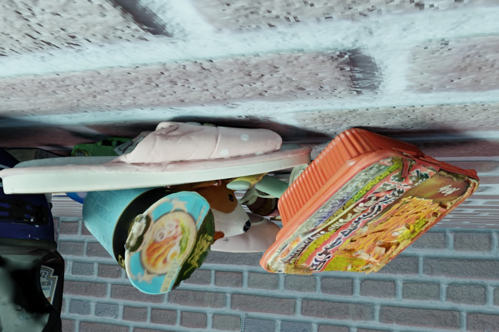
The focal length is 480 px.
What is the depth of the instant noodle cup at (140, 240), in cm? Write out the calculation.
Edges: (83, 223), (214, 223)
Actual size ≈ 14.1 cm
Apparent size = 214 - 83 = 131 px
Depth = focal length · actual size / apparent size = 480 · 14.1 / 131 = 51.7 cm
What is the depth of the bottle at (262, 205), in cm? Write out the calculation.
Edges: (246, 206), (277, 208)
Actual size ≈ 6.0 cm
Apparent size = √((277 - 246)² + (208 - 206)²) = 31 px
Depth = focal length · actual size / apparent size = 480 · 6.0 / 31 = 92.9 cm
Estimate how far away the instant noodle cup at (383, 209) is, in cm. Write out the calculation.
Edges: (268, 271), (419, 149)
Actual size ≈ 18.6 cm
Apparent size = √((419 - 268)² + (271 - 149)²) = 194 px
Depth = focal length · actual size / apparent size = 480 · 18.6 / 194 = 46.0 cm
